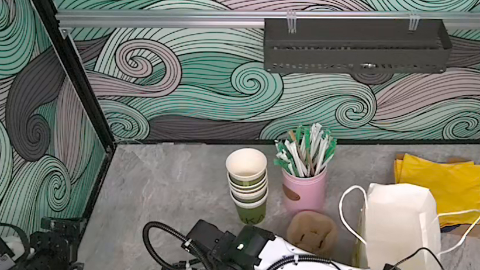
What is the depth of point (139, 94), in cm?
114.6
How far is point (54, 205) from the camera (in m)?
1.01
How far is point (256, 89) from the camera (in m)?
1.15
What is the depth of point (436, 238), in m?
0.73
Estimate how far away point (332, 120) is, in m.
1.23
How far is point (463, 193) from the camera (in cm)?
106.9
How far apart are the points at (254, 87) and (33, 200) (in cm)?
58.9
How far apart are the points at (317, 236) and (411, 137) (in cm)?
47.8
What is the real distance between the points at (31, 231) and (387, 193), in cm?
75.8
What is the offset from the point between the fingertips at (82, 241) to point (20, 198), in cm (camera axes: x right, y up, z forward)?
-17.0, 7.6, 8.4
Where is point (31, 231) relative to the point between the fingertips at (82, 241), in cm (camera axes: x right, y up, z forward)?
-17.0, 0.3, 12.1
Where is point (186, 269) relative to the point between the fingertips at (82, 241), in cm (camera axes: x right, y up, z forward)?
20.6, -4.5, -3.9
